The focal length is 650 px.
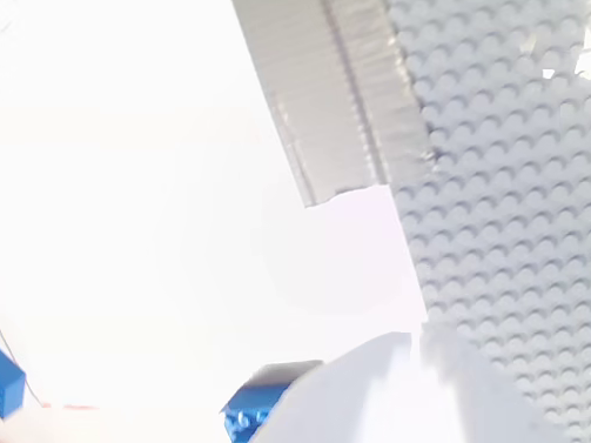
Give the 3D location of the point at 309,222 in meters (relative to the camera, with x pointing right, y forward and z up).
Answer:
(0.005, 0.217, 0.000)

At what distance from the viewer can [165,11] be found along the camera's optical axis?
21.4cm

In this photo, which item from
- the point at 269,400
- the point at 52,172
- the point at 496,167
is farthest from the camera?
the point at 52,172

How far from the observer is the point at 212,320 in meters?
0.246

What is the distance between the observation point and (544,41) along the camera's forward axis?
0.167 meters

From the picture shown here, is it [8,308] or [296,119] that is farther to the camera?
[8,308]

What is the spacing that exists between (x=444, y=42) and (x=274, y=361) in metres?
0.133

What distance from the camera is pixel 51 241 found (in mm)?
271

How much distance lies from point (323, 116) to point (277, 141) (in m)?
0.019

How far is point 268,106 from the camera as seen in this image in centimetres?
21.0

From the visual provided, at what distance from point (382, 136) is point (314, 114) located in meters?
0.024

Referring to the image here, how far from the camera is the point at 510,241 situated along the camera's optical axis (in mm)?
191

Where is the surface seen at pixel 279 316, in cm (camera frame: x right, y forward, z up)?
(-0.6, 23.3, -3.5)

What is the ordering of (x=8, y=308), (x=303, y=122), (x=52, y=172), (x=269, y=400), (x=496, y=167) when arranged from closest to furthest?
(x=496, y=167), (x=303, y=122), (x=269, y=400), (x=52, y=172), (x=8, y=308)

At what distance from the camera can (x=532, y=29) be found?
0.549ft

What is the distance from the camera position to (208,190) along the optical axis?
0.750 ft

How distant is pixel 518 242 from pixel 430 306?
3.7 cm

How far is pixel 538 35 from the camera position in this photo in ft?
0.544

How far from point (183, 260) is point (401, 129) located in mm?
99

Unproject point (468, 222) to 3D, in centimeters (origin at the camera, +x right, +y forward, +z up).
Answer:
(5.3, 19.5, 0.0)

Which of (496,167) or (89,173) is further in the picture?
(89,173)

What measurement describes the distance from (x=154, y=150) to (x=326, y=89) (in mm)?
72
